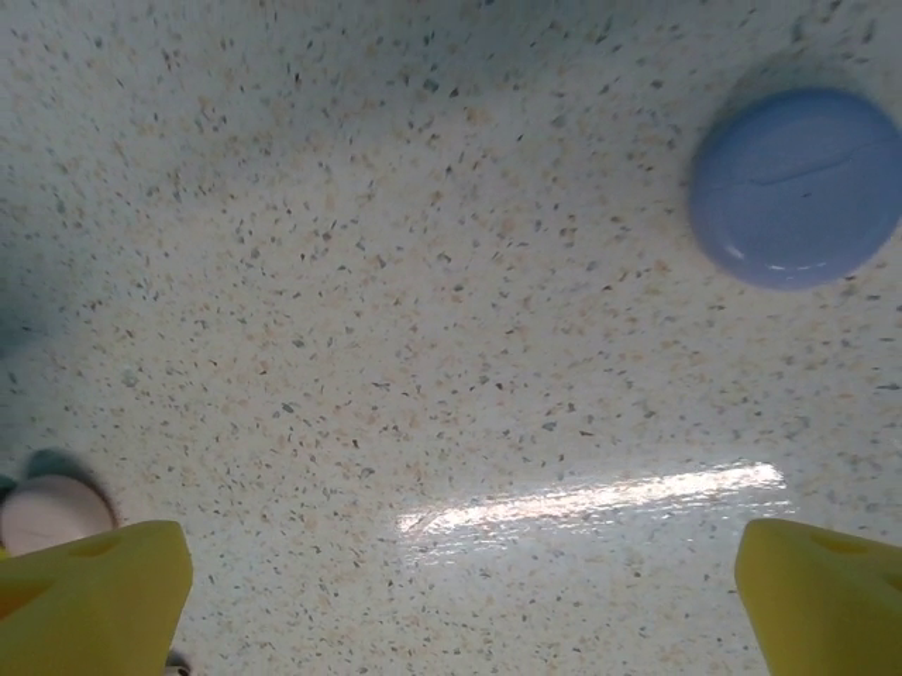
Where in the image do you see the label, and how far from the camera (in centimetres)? I don't see a label.
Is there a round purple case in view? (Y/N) Y
